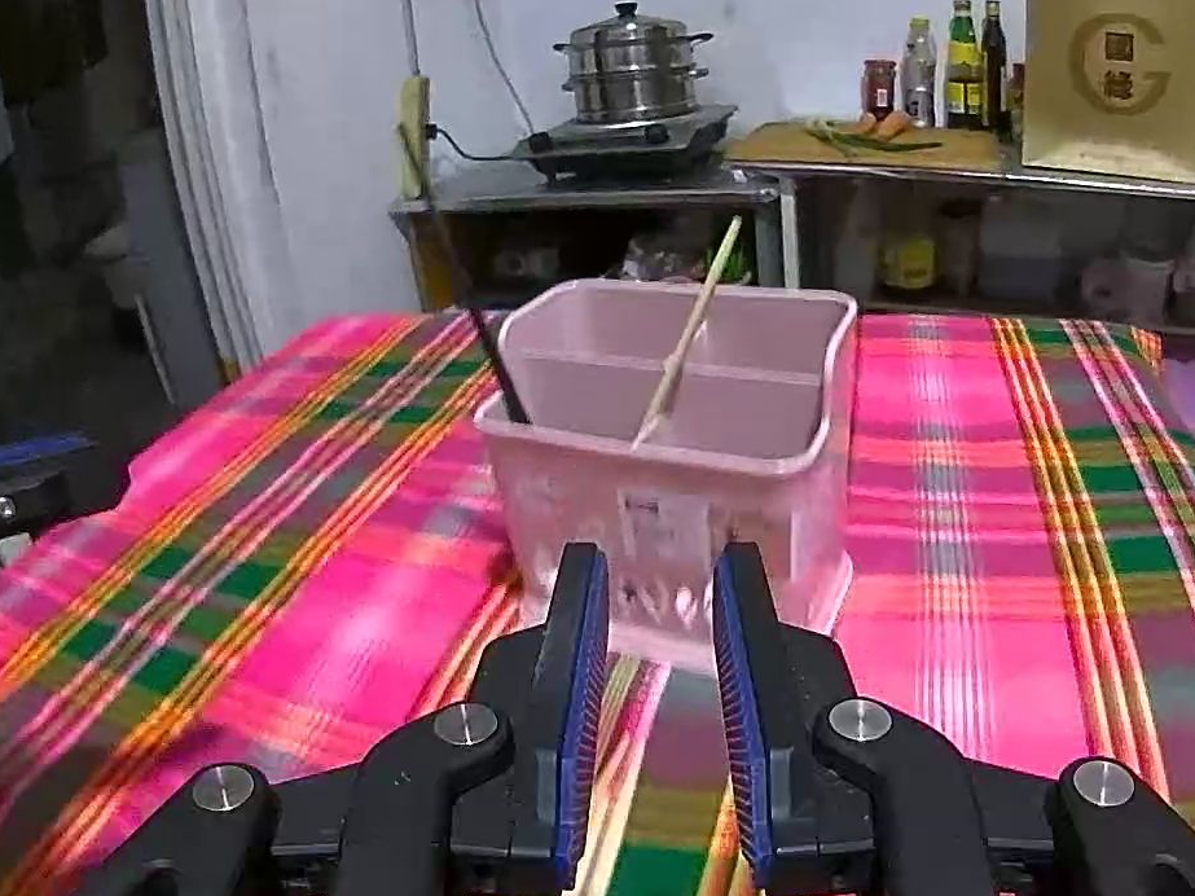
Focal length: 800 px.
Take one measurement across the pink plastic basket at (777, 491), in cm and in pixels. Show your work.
Actual size: about 17.0 cm
Edges: (658, 659), (668, 285)
Size in pixels = sqrt((668 - 658)^2 + (659 - 285)^2) = 374 px
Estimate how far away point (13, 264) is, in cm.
223.3
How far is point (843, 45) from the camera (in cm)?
149.1
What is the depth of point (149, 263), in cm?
177.6
